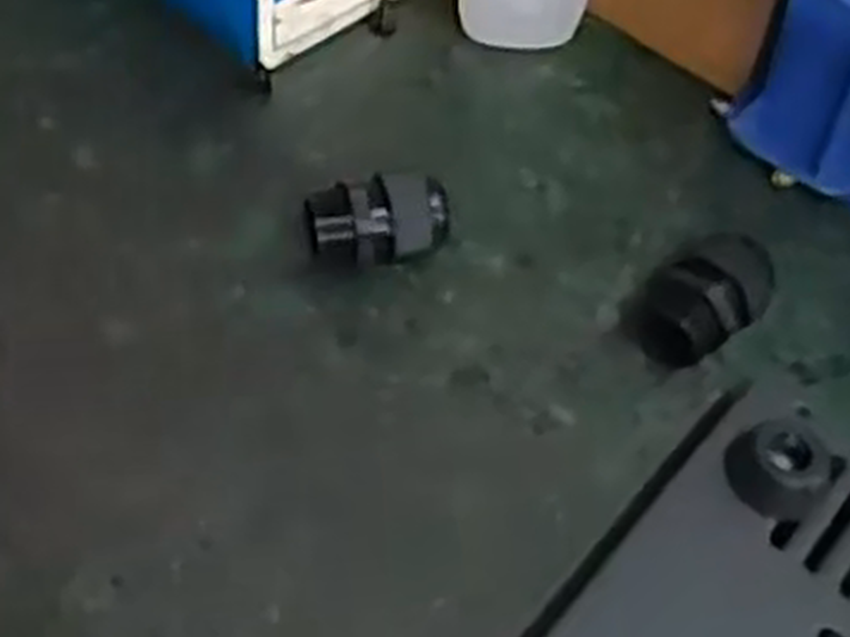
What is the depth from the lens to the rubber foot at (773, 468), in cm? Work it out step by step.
Opposite edges: (736, 435), (820, 500)
Real span across the view ≈ 2.8 cm
Apparent span = √((820 − 736)² + (500 − 435)²) = 106 px
Focal length ≈ 1370 px
Depth = focal length × real span ÷ apparent span = 1370 × 2.8 ÷ 106 = 36.2 cm
